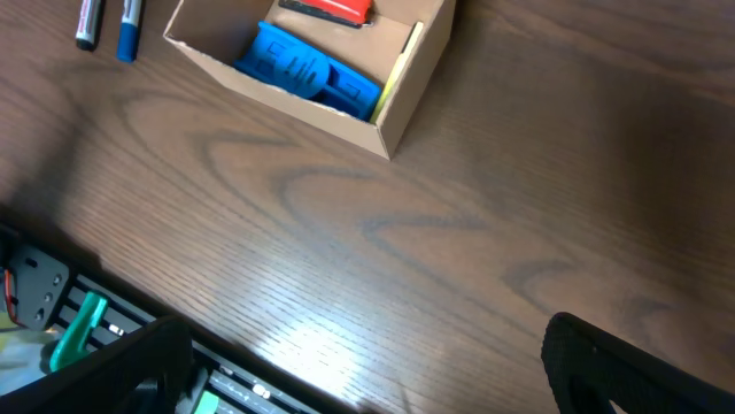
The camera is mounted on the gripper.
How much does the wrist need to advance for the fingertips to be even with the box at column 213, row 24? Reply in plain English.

296 mm forward.

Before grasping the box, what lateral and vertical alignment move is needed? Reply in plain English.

Correction is 138 mm to the left and 81 mm up.

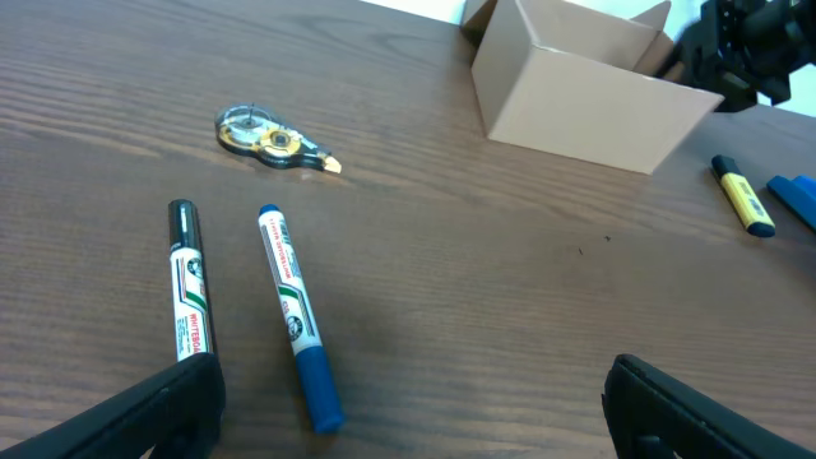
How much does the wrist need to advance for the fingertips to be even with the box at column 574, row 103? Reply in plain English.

310 mm forward.

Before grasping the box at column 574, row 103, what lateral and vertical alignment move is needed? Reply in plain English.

Correction is 145 mm to the right and 12 mm up.

